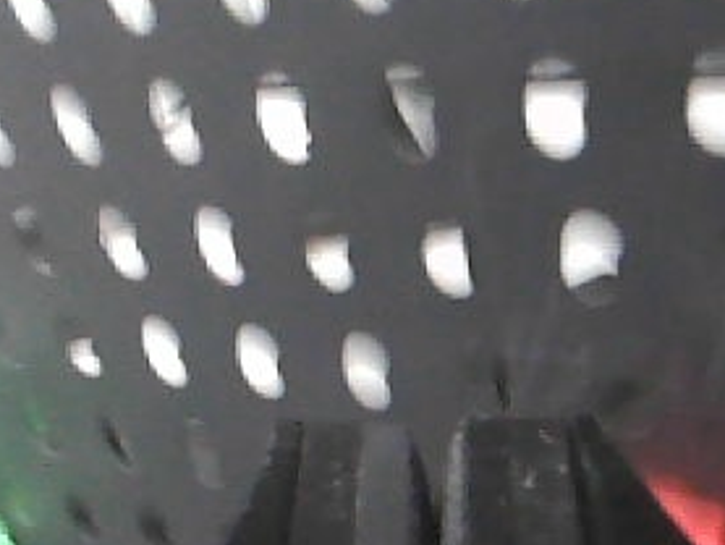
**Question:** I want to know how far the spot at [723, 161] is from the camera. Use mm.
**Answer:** 115 millimeters

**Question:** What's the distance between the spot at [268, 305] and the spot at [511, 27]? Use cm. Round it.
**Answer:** 5 centimeters

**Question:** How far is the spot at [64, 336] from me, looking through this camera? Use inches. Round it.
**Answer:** 7 inches

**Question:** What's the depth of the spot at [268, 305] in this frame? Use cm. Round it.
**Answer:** 16 centimeters

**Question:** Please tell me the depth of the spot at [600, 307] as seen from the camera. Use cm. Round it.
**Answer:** 13 centimeters

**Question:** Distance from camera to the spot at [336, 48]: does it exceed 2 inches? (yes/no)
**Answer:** yes

